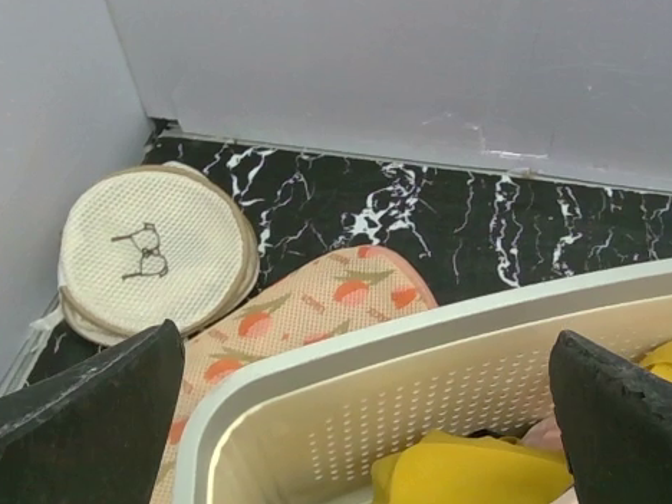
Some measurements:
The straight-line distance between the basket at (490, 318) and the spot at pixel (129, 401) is 8.5 inches.
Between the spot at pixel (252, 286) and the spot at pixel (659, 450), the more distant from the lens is the spot at pixel (252, 286).
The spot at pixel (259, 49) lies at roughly 24.4 inches from the camera.
